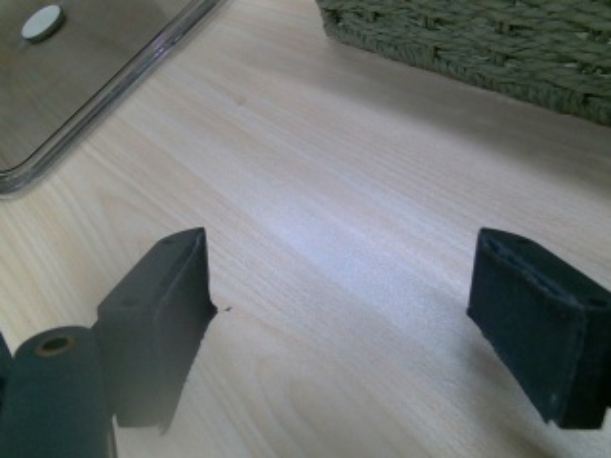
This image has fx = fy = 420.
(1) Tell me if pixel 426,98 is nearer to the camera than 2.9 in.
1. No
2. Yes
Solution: 1
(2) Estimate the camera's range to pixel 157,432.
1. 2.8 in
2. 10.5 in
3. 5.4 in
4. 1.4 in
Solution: 3
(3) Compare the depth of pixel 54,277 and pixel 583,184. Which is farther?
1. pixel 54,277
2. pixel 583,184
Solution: 1
